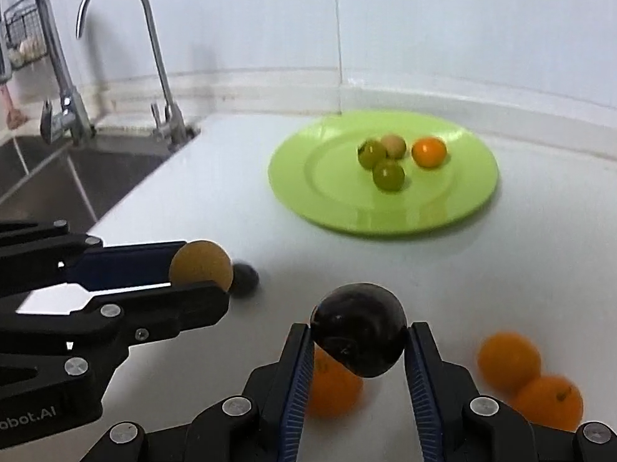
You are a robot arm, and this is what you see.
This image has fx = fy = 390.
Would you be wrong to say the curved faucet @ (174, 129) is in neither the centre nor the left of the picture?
Yes.

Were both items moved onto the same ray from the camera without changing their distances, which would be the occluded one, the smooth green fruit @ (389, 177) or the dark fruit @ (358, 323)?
The smooth green fruit.

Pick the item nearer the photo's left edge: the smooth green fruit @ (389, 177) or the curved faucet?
The curved faucet.

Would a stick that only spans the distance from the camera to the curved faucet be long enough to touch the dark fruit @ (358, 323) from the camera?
Yes.

